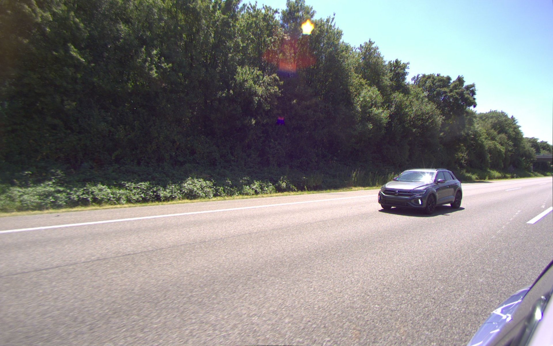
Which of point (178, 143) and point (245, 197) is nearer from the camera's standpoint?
point (245, 197)

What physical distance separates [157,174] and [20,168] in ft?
18.4

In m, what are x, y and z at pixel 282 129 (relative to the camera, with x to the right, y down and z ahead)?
(0.78, -3.12, 22.95)

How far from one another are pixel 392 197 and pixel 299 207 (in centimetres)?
342

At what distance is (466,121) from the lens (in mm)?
45110

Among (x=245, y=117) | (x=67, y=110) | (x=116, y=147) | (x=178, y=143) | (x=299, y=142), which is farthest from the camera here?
(x=299, y=142)

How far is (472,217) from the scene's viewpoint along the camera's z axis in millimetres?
8896

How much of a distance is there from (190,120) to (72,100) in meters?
7.79

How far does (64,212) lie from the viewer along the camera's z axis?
9727 millimetres

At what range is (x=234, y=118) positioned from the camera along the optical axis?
22.8 metres

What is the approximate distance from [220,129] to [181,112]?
118 inches

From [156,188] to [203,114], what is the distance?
8.89 m

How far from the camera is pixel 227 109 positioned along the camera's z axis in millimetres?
19864

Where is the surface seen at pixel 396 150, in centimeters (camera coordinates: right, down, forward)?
(1472, -219, 3411)

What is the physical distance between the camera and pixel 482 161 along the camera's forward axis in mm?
55843

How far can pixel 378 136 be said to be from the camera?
112 feet

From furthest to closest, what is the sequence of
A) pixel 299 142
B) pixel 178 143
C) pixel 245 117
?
pixel 299 142 > pixel 245 117 > pixel 178 143

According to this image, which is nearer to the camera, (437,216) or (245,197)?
(437,216)

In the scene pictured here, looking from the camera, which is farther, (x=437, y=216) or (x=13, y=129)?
(x=13, y=129)

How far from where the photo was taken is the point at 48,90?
1362 centimetres

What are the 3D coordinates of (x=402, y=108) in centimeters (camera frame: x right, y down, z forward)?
(1550, -699, 3414)

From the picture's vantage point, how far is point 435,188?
32.3 ft

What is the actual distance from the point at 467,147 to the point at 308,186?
4446 centimetres
